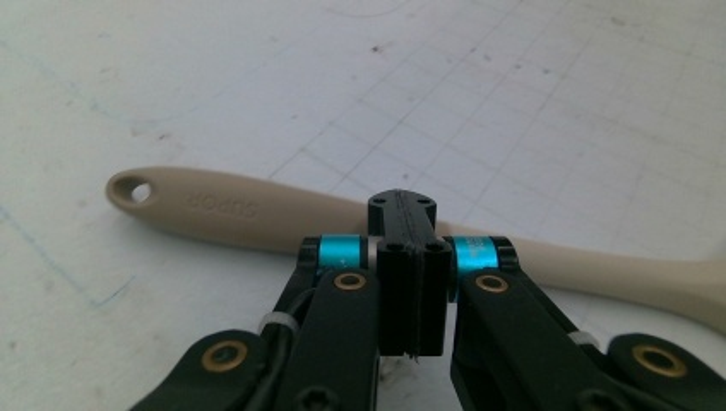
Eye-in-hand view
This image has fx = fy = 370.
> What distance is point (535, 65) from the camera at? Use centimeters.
19.2
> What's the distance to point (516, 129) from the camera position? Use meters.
0.165
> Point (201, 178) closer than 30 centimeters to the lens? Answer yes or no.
Yes
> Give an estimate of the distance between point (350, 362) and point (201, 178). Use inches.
3.7
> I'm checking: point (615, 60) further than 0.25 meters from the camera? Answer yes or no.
No
